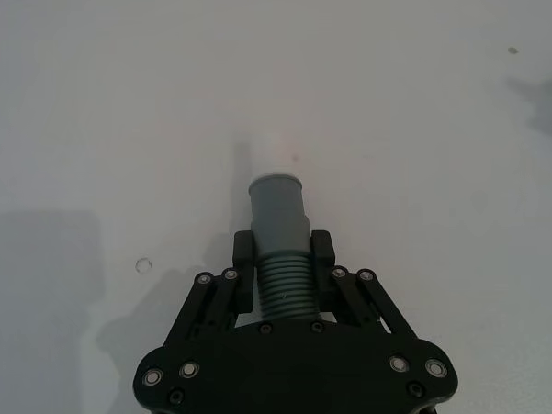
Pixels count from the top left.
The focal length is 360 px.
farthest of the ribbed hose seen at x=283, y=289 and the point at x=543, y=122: the point at x=543, y=122
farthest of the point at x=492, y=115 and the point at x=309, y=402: the point at x=492, y=115
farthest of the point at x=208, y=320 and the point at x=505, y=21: the point at x=505, y=21
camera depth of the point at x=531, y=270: 19cm
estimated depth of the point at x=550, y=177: 21cm
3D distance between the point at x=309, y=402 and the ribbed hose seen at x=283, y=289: 6cm
